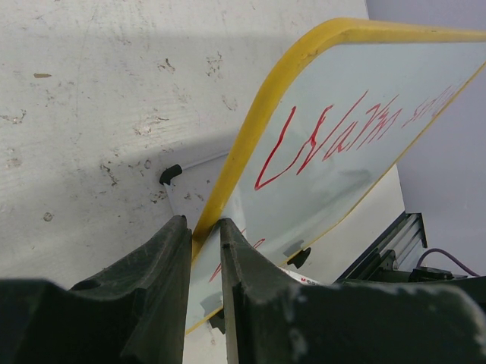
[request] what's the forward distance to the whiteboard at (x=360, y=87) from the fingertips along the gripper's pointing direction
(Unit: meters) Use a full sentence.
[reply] The gripper's remaining advance to be level with the whiteboard at (x=360, y=87) is 0.045m.
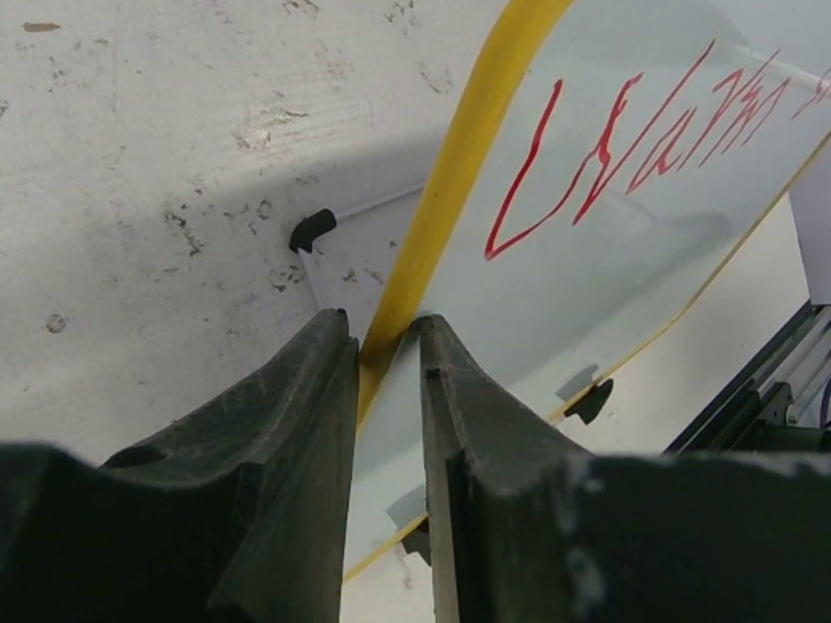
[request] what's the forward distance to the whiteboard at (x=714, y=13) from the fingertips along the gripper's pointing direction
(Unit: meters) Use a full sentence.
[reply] The gripper's remaining advance to be level with the whiteboard at (x=714, y=13) is 0.049m.
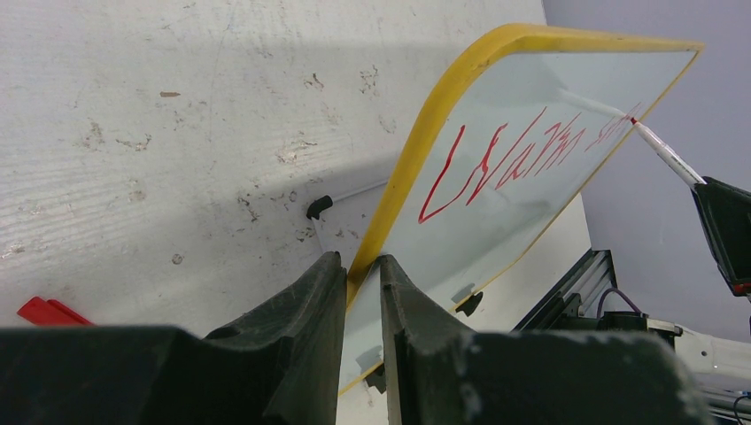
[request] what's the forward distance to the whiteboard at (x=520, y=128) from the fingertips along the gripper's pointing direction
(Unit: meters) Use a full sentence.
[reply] The gripper's remaining advance to be level with the whiteboard at (x=520, y=128) is 0.048m.
